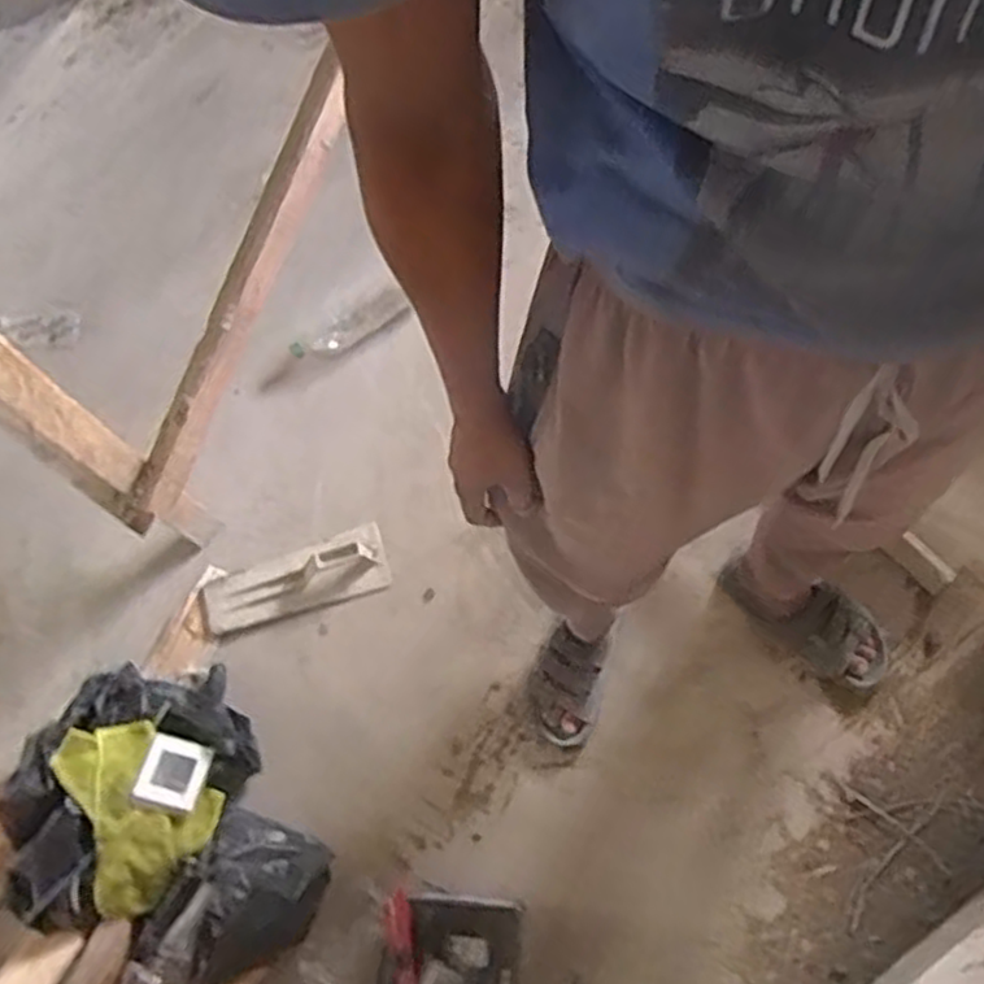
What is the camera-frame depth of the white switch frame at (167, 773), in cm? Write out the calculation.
Edges: (186, 740), (159, 808)
True size across the view ≈ 10.8 cm
Size in pixels = √((186 − 159)² + (808 − 740)²) = 73 px
Focal length ≈ 870 px
Depth = focal length × true size / size in pixels = 870 × 10.8 / 73 = 128.7 cm
